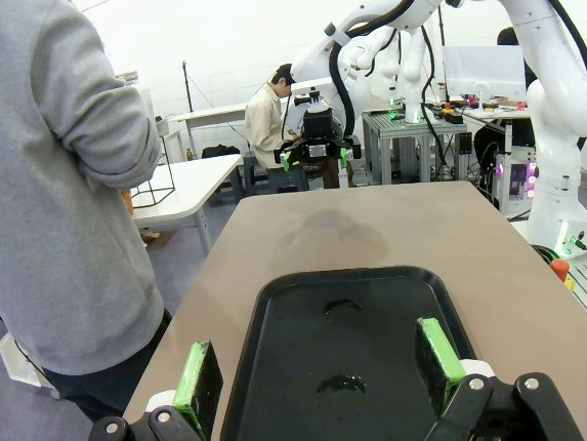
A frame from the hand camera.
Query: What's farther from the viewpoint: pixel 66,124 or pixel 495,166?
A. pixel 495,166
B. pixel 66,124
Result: A.
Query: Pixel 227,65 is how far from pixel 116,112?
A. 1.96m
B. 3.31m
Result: B.
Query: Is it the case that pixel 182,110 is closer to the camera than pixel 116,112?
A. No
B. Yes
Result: A.
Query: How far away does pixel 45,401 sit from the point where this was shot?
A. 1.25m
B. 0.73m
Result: A.
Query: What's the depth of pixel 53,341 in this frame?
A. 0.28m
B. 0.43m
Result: B.
